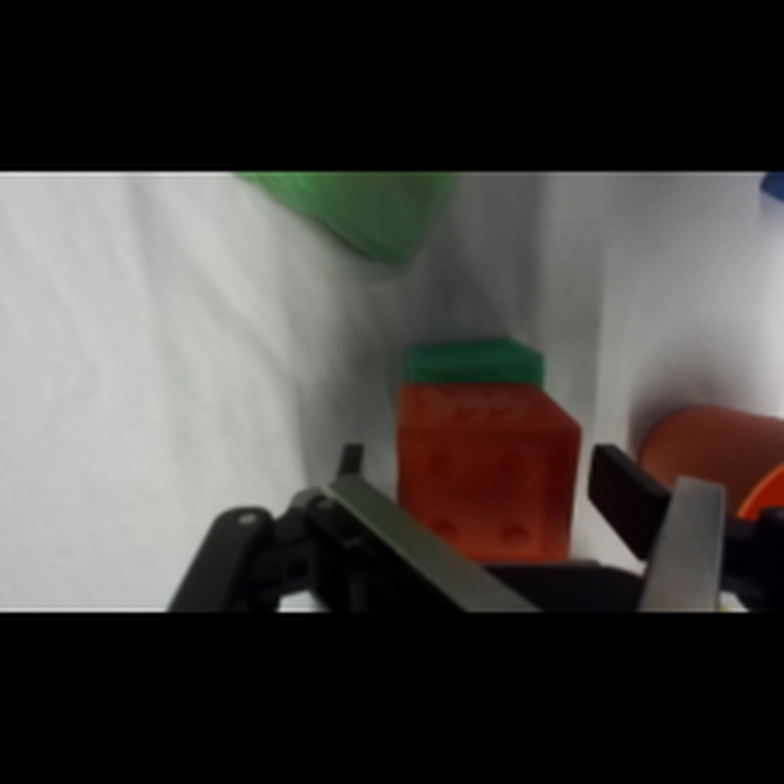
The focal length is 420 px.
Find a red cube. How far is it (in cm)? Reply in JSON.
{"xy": [488, 477], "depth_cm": 12.6}
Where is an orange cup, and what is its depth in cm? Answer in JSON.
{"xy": [701, 446], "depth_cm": 19.6}
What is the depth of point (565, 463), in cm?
12.5
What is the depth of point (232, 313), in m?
0.220
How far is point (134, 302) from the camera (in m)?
0.218
